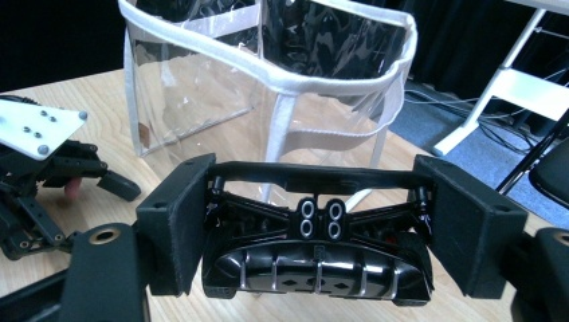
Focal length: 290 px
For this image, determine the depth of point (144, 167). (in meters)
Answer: 0.374 metres
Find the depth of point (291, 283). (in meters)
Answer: 0.082 metres
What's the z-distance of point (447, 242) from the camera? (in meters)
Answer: 0.084 metres
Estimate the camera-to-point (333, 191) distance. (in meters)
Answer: 0.092 metres
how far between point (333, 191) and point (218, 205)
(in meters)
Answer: 0.037 metres
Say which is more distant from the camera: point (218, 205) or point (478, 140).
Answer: point (478, 140)
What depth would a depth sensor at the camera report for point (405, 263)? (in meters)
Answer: 0.080 metres
